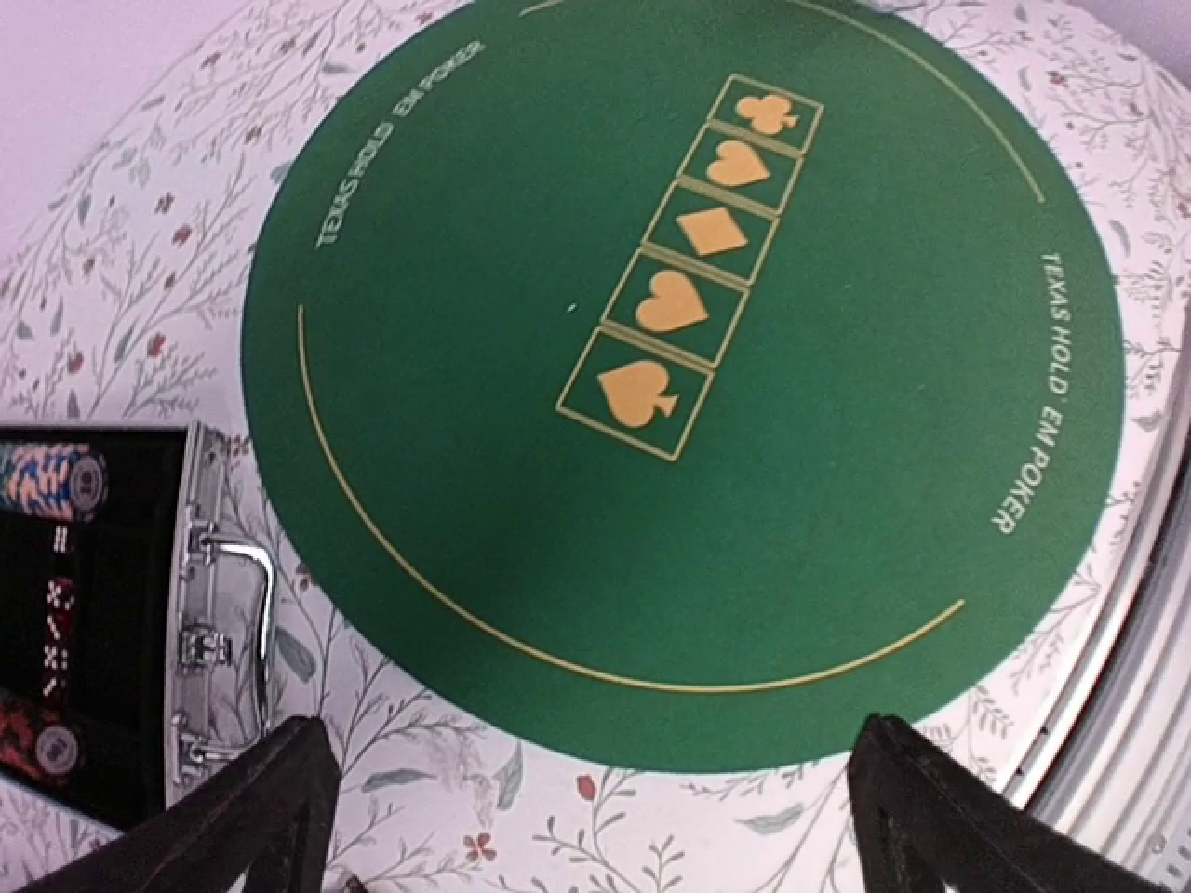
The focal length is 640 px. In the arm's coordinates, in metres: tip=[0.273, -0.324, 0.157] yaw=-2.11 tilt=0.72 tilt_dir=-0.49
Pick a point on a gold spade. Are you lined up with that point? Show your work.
Gold spade: pixel (635, 389)
Going straight down, the gripper lands at: (608, 673)
Error right in the image ≈ 0.012 m
Error up in the image ≈ 0.119 m
Image right, in the arm's axes = (cos(yaw), sin(yaw)) = (cos(-2.11), sin(-2.11)) = (-0.513, -0.858)
Image up, in the arm's axes = (-sin(yaw), cos(yaw)) = (0.858, -0.513)
Move = error right × image right + error up × image up = 0.012 × (-0.513, -0.858) + 0.119 × (0.858, -0.513) = (0.096, -0.071) m
New position = tip + move = (0.273, -0.324) + (0.096, -0.071) = (0.369, -0.395) m
Length of the move = √(0.096² + (-0.071)²) = 0.119 m
Lined up (within 0.02 m)? 0.119 ≥ 0.02, so no
